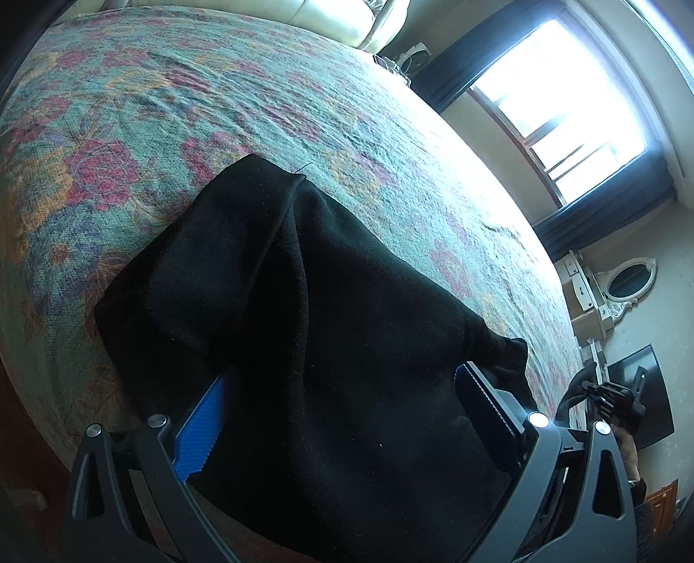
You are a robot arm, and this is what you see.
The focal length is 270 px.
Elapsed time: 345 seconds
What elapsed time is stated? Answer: The stated elapsed time is 345 seconds.
If I'm looking through this camera, how far away is the floral cover seen at column 173, row 108? Answer in a sentence. Answer: I'd say 170 mm.
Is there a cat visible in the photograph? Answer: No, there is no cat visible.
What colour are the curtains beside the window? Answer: Dark blue
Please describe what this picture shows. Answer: A gripper is positioned over a folded dark cloth item lying on a bed with a floral cover, in a room with a window, a mirror and a dark screen.
